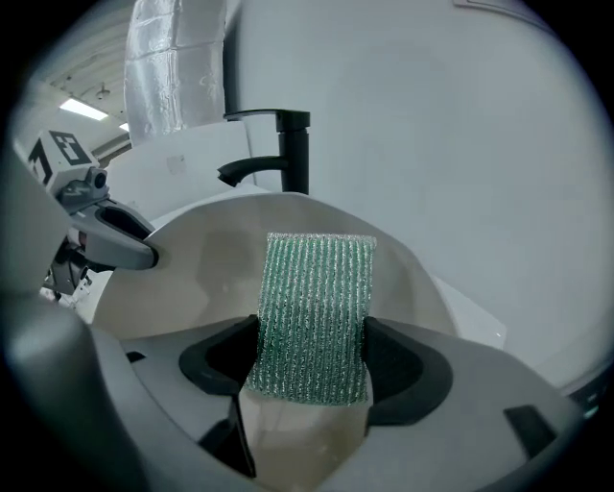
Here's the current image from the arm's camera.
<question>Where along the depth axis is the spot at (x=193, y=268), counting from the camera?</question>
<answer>140 millimeters</answer>
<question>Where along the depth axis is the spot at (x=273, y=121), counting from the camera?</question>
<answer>303 millimeters</answer>
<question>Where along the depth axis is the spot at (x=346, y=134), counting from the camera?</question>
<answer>194 millimeters</answer>
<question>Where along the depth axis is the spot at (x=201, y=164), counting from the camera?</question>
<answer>369 millimeters</answer>
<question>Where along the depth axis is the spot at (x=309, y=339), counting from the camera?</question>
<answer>76 millimeters</answer>
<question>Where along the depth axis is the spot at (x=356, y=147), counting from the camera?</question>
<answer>194 millimeters</answer>
